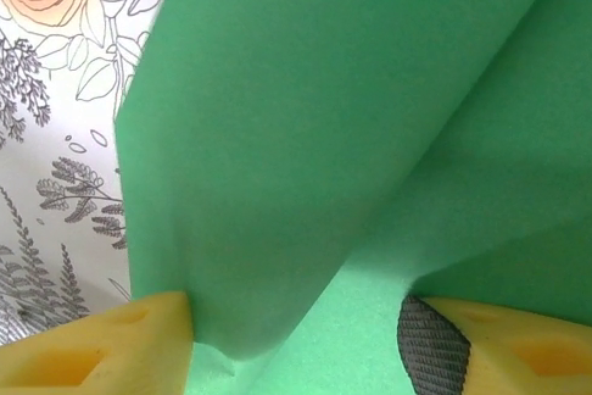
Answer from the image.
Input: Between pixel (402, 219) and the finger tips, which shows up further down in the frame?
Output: the finger tips
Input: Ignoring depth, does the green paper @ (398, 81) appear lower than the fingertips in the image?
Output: no
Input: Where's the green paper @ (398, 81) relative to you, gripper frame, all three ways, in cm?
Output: 1.2cm right, then 5.0cm up, then 0.6cm back
